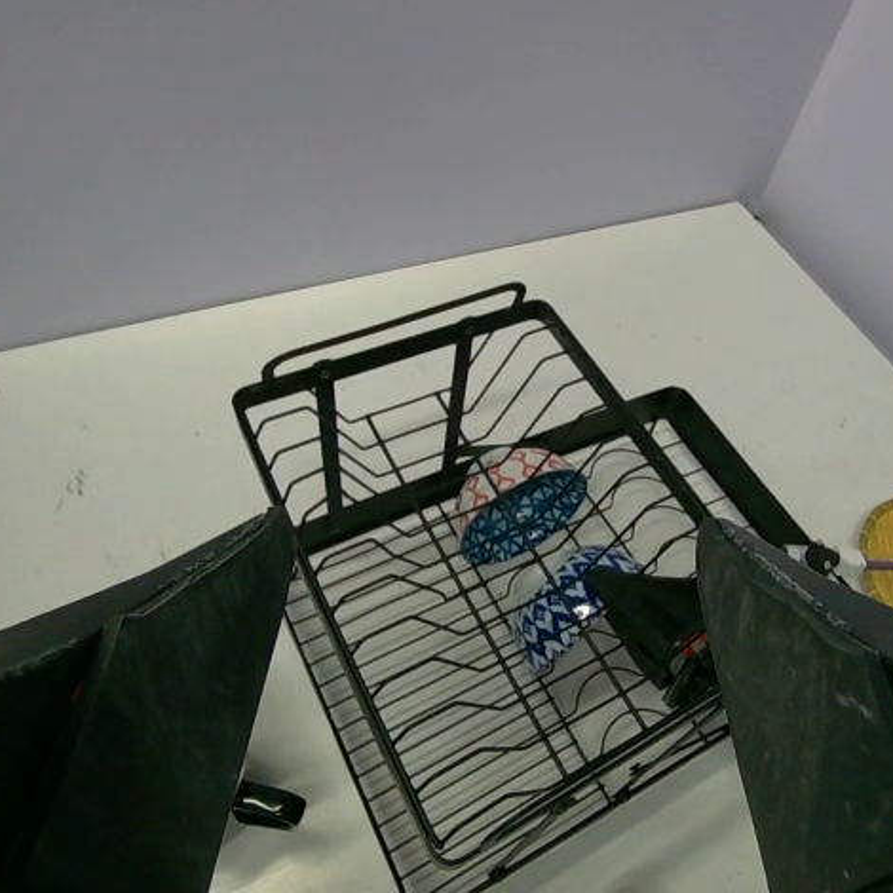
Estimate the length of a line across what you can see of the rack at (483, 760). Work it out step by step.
True size ≈ 41.0 cm
Edge pixels: (302, 654), (747, 467)
Apparent size = sqrt((747 - 302)^2 + (654 - 467)^2) = 483 px
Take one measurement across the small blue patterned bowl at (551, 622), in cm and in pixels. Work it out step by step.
True size ≈ 4.4 cm
Edge pixels: (548, 582), (594, 624)
Apparent size = sqrt((594 - 548)^2 + (624 - 582)^2) = 62 px
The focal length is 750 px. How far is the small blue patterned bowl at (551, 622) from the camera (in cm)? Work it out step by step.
Depth = focal length * true size / apparent size = 750 * 4.4 / 62 = 53.2 cm
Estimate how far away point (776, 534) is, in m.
0.66
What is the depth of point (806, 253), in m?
1.00
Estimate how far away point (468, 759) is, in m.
0.54
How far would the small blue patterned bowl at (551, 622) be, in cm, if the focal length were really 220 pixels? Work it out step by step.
Depth = focal length * true size / apparent size = 220 * 4.4 / 62 = 15.6 cm
